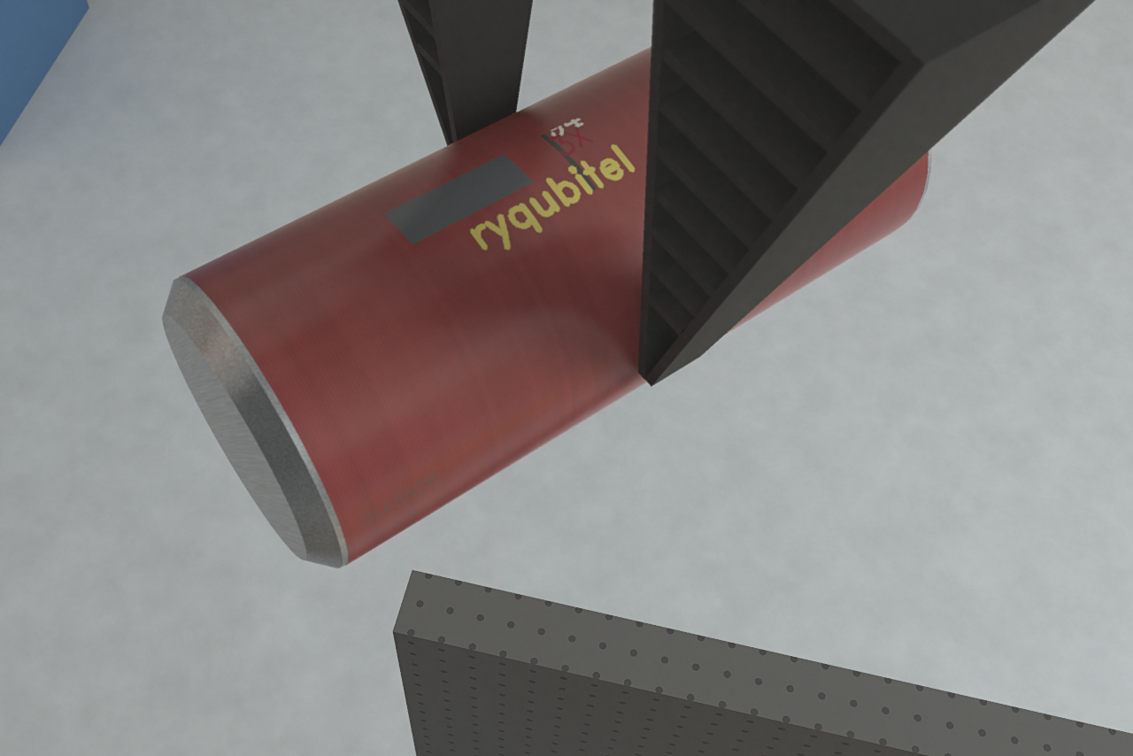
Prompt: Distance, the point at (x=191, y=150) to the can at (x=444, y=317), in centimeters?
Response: 191.7 cm

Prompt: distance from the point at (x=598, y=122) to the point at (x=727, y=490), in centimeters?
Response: 151.7 cm

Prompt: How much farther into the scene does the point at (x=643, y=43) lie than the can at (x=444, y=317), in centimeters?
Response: 197.5 cm

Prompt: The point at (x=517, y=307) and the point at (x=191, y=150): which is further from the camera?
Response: the point at (x=191, y=150)

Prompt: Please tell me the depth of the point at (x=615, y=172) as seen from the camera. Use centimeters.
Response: 20.0 cm

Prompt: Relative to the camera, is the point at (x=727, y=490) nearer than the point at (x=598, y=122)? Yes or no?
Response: no

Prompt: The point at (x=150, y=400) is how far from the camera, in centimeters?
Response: 172.9 cm

